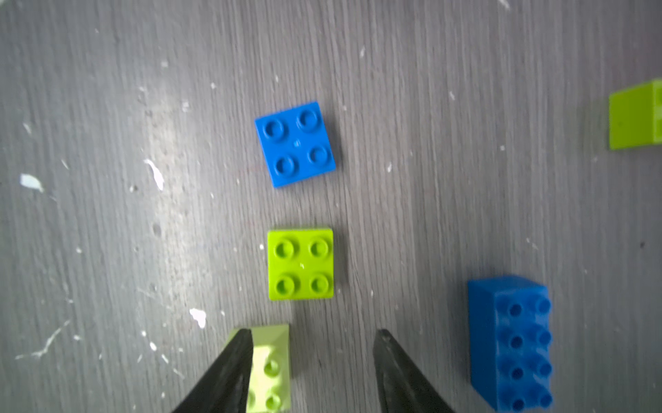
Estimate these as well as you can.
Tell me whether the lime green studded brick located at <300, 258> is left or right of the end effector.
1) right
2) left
2

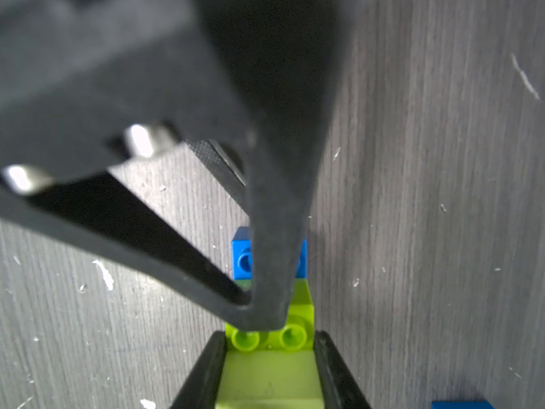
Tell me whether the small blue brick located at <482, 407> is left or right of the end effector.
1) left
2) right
2

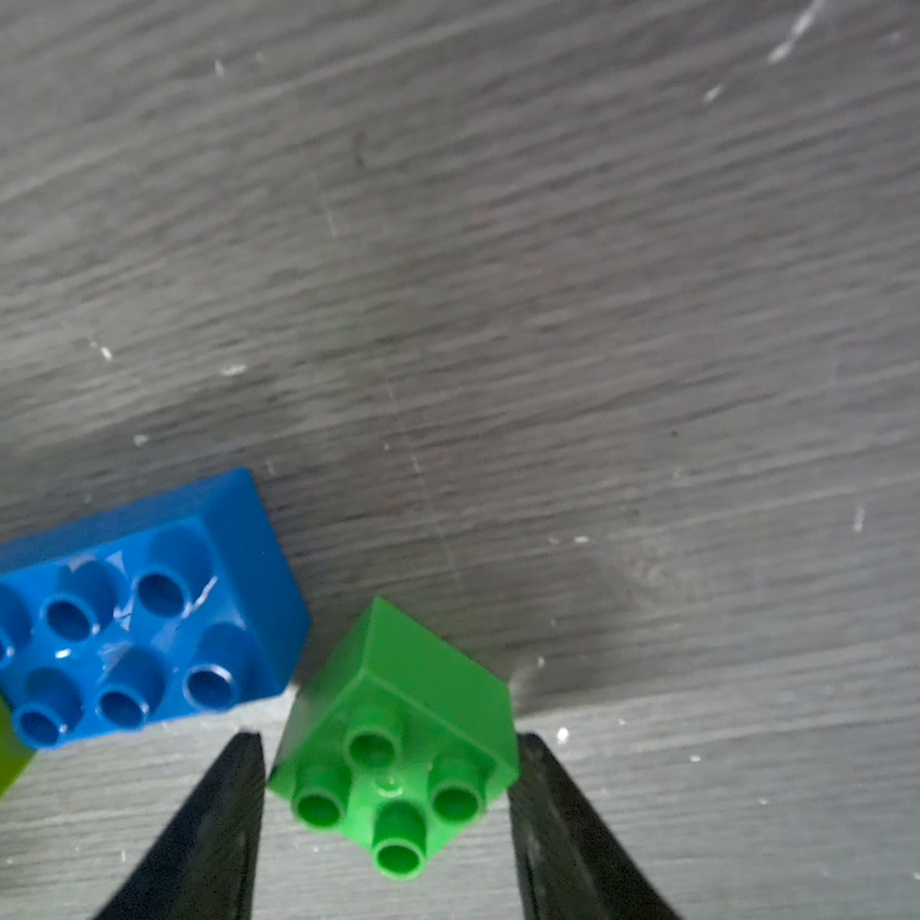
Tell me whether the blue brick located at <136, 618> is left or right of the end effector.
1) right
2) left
2

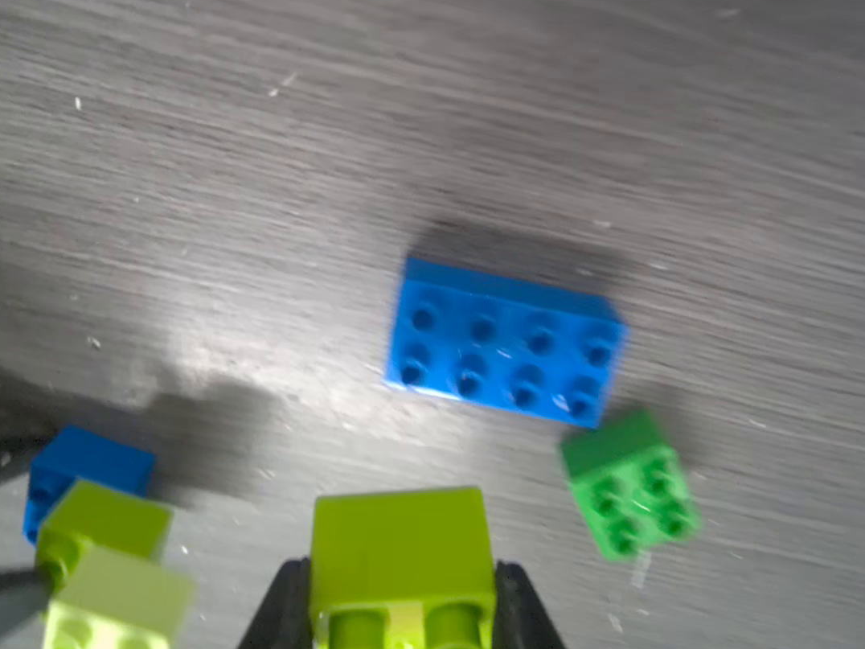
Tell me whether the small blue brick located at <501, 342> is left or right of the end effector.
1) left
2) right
2

